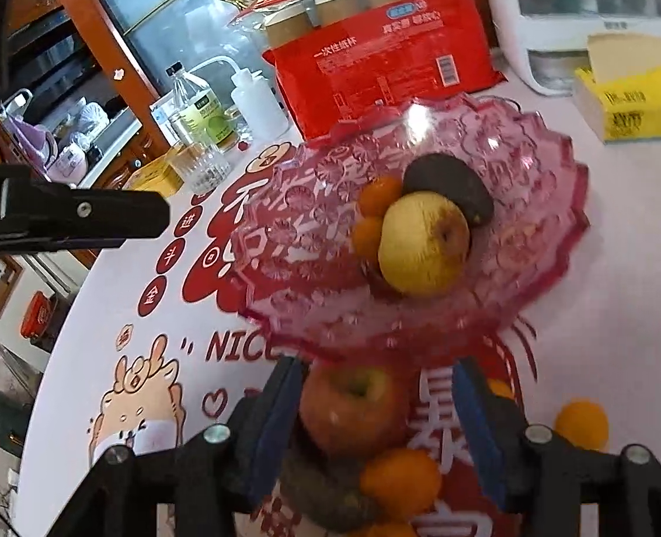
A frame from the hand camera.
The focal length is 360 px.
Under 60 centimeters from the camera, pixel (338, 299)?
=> Yes.
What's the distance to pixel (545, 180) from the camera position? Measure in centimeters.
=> 22.0
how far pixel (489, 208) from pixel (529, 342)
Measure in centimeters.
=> 10.6
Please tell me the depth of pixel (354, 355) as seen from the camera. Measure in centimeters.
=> 17.9
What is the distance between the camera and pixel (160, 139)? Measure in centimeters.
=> 70.7
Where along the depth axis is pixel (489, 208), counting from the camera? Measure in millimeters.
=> 248
